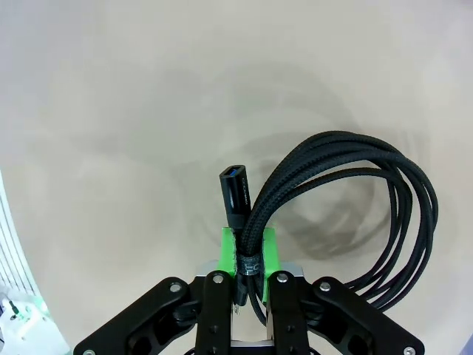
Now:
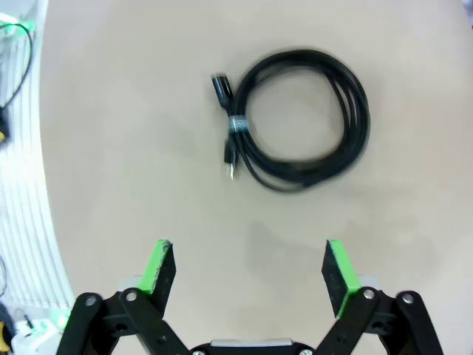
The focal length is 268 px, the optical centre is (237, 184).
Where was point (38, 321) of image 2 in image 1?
[22, 304]
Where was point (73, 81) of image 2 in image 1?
[27, 111]
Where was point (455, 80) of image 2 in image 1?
out of view
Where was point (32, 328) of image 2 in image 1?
[17, 312]
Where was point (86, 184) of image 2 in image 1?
[54, 238]
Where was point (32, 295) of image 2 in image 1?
[15, 280]
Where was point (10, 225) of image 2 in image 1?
out of view
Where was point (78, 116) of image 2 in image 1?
[36, 160]
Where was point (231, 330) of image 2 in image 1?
out of view
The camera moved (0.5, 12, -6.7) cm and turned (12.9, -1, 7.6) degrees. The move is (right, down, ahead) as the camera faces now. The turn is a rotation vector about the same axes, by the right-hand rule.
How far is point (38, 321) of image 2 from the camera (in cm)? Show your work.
Match in image 1: (22, 304)
Lens distortion: too large to triangulate
Depth by eye ≈ 41.3 cm
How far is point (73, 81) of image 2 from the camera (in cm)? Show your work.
Match in image 1: (27, 111)
Lens distortion: too large to triangulate
Depth by eye ≈ 25.2 cm
